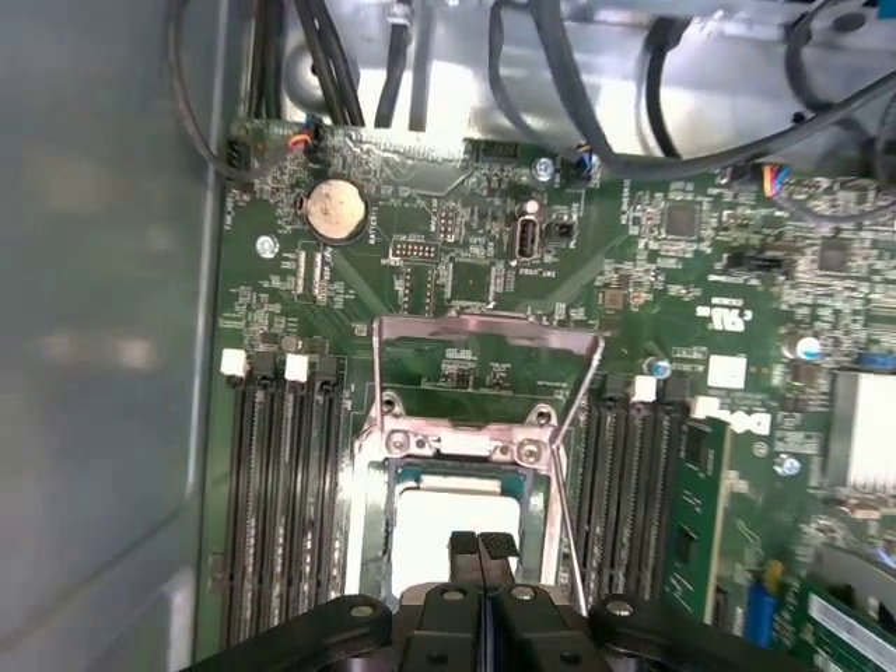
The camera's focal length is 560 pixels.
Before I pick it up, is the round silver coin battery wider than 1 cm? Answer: yes
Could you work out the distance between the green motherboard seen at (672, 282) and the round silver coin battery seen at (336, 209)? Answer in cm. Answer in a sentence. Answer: A straight line from the green motherboard to the round silver coin battery would be 12.4 cm long.
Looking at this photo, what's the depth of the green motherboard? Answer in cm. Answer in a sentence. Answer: In this image, the depth of the green motherboard is roughly 20.3 cm.
